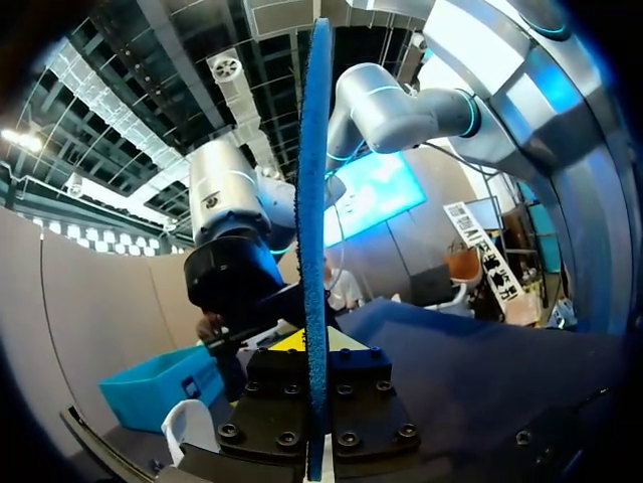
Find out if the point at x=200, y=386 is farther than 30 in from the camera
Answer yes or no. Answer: no
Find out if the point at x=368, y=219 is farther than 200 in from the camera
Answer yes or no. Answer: no
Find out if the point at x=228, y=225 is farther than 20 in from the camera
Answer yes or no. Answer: no
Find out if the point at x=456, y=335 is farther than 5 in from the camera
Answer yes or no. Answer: yes
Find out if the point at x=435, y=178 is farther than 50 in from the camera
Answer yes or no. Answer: yes
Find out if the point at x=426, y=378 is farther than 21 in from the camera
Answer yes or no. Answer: no
